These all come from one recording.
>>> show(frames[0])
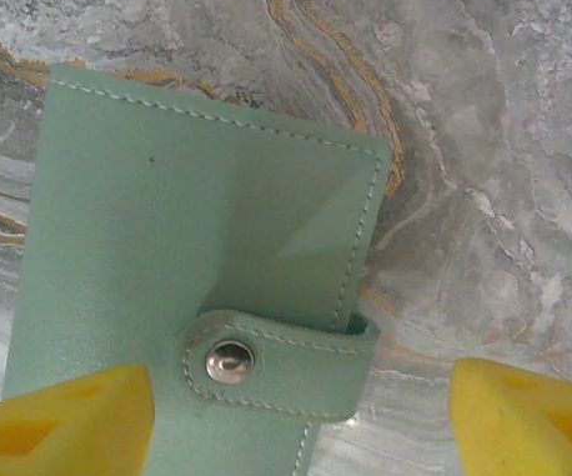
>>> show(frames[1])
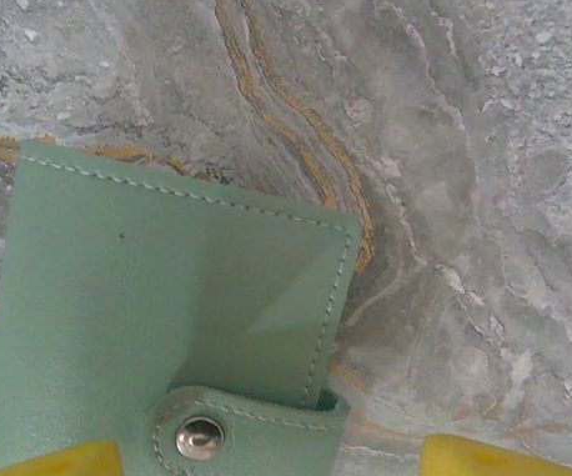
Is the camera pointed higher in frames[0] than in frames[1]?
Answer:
no
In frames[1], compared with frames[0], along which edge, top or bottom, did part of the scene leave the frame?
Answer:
bottom
